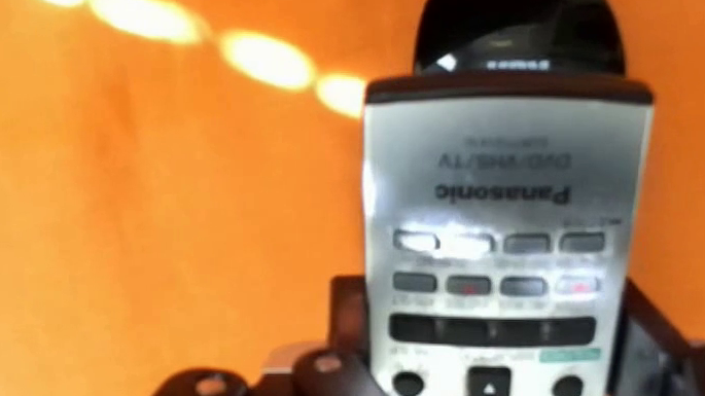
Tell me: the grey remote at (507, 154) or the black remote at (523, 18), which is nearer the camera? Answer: the grey remote
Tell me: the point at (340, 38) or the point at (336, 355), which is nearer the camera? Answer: the point at (336, 355)
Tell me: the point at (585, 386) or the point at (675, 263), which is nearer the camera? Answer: the point at (585, 386)
